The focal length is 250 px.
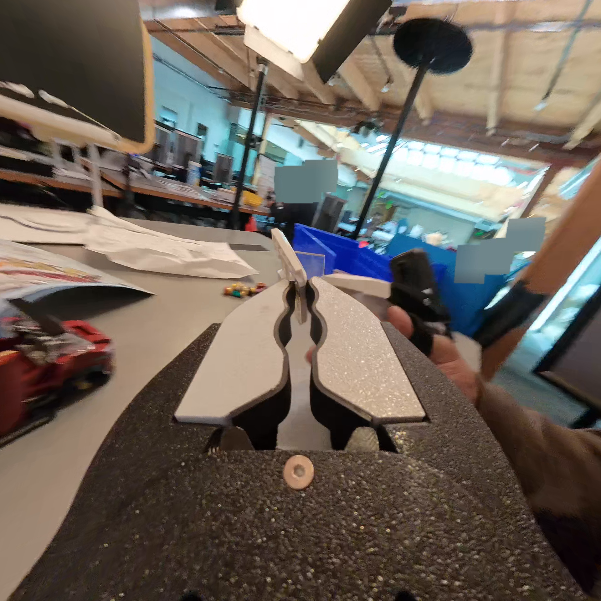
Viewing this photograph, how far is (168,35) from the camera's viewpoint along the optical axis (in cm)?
498.3

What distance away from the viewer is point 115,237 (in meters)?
0.428

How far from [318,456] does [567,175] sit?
6.566m

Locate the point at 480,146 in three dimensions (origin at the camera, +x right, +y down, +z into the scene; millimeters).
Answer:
(3380, -2888, 4723)

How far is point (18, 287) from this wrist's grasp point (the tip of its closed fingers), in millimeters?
226

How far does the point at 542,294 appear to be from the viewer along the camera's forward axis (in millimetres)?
695

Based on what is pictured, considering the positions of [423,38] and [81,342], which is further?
[423,38]

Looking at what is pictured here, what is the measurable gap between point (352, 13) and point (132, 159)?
1.712 meters

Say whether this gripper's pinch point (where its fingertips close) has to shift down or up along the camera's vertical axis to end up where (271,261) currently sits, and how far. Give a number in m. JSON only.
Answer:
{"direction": "up", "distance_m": 0.092}

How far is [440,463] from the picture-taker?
55mm

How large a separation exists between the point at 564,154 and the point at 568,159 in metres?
0.114

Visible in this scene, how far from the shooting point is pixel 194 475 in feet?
0.161

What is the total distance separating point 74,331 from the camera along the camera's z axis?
18.5cm

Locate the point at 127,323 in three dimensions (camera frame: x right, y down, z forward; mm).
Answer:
(-186, 24, 272)

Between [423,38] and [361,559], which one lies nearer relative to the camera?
[361,559]

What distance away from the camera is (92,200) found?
1.462m

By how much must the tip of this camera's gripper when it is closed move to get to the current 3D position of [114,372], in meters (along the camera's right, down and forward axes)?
(-0.156, 0.070, 0.068)

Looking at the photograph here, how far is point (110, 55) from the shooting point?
42.7cm

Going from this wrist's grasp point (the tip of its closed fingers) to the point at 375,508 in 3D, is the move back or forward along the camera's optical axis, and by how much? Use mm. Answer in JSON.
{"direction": "back", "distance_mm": 99}

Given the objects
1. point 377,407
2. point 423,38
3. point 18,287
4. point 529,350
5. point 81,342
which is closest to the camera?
point 377,407

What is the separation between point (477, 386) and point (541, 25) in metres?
3.999

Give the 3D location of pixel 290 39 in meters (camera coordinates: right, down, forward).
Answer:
(-0.027, -0.682, 0.659)

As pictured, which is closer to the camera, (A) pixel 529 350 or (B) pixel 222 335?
(B) pixel 222 335

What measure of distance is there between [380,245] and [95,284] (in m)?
4.902

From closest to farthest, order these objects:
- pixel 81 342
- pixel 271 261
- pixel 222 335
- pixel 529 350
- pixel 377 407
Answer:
pixel 377 407 → pixel 222 335 → pixel 81 342 → pixel 271 261 → pixel 529 350

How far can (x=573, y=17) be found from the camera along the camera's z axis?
2435 millimetres

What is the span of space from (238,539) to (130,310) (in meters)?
0.314
